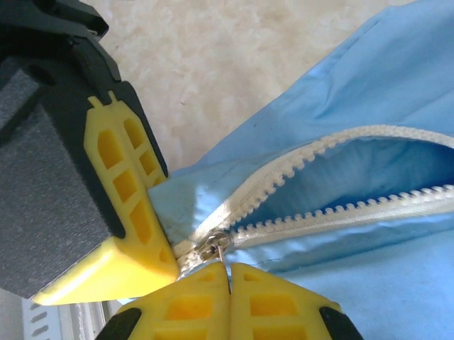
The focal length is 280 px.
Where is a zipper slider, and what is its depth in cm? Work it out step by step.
Position in the image: (213, 244)
Edges: (202, 260), (227, 234)
Apparent size = √((227 − 202)² + (260 − 234)²) = 36 px
Physical size ≈ 1.3 cm
Distance = focal length × physical size / apparent size = 280 × 1.3 / 36 = 10.1 cm
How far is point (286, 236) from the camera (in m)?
0.13
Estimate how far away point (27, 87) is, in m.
0.06
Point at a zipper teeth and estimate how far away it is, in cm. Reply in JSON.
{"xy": [264, 182], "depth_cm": 10.1}
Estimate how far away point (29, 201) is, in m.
0.07
